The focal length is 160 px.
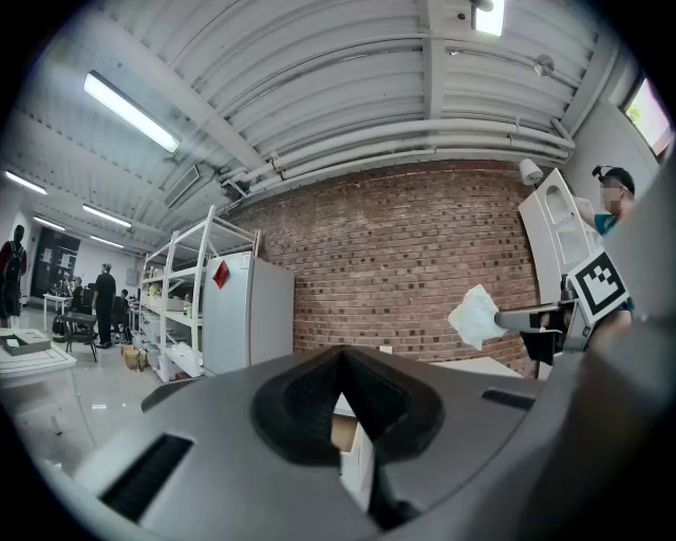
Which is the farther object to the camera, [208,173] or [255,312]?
[208,173]

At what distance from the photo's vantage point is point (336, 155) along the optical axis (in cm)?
127.8

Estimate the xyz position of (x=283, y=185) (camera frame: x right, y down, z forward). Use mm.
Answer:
(-668, -1035, 1749)

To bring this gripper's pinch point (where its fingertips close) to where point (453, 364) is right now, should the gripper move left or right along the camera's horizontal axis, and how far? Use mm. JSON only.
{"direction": "right", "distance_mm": 789}

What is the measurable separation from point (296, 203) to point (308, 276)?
0.854 m

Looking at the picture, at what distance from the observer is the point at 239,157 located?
4.299 feet

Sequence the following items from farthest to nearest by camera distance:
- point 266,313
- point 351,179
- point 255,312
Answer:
point 351,179, point 266,313, point 255,312

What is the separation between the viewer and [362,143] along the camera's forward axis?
4.214ft

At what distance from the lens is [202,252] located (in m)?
1.008

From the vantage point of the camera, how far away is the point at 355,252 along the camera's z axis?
1.329m

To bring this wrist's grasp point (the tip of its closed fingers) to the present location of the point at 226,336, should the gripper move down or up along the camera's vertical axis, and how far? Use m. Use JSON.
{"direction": "down", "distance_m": 0.363}

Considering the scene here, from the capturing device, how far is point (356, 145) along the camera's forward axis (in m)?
1.319

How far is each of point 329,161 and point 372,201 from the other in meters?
0.558

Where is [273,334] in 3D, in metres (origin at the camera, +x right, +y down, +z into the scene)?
(-0.462, 0.455, 1.033)

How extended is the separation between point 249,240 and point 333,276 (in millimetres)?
1004

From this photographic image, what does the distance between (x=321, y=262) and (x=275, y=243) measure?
60.8 cm

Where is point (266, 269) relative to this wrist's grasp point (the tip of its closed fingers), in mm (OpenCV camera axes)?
(-504, -55, 935)

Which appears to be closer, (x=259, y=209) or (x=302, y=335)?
(x=302, y=335)

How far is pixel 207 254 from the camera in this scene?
1.583m

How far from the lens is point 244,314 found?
0.825 m

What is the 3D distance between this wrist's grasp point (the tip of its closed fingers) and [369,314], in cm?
114.2

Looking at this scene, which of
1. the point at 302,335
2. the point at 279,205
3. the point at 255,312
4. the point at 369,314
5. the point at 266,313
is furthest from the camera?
the point at 279,205

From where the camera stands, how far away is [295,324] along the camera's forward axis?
1.355 meters

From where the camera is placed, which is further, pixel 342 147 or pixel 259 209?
pixel 259 209

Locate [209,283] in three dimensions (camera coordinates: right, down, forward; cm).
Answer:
(-93.3, 9.8, 96.7)

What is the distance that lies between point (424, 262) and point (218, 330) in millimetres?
1548

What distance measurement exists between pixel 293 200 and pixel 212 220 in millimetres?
870
